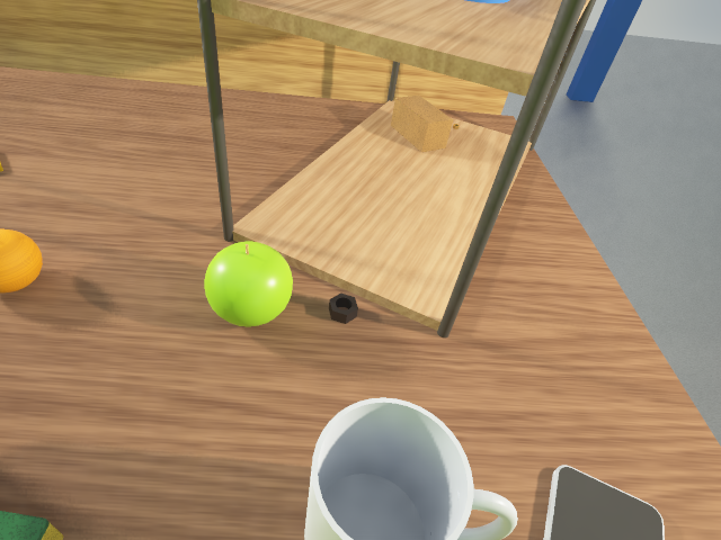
### Depth estimate for the nut seen at [343, 303], please.
44.6 cm.

### Q: distance between the nut seen at [343, 303] and the point at [479, 461]?
18.6 cm.

### camera to the box seen at [421, 123] distance pls
66.3 cm.

### distance camera the point at [386, 118]
75.7 cm.

### Can you estimate how far the mug seen at [395, 479] is from the box seen at [421, 123]?
50.7 cm.

### How far away does the mug seen at [395, 479] sit from the point where this was shot?
32.0 cm.

### What depth would a depth sensor at the camera report for the point at [338, 254]?
48.7 cm.

